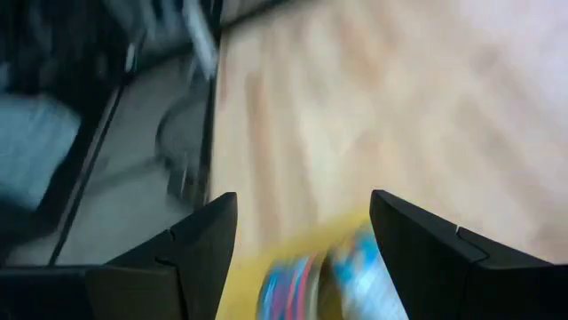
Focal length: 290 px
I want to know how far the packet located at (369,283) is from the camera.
That's 17.5cm.

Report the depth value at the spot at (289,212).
Its depth is about 32.3cm.

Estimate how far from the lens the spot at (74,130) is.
236.0cm from the camera.

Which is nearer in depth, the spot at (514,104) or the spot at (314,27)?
Looks like the spot at (514,104).

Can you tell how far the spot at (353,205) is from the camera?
Maybe 29.8cm.

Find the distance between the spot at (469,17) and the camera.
Close to 38.3cm.

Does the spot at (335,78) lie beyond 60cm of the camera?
no

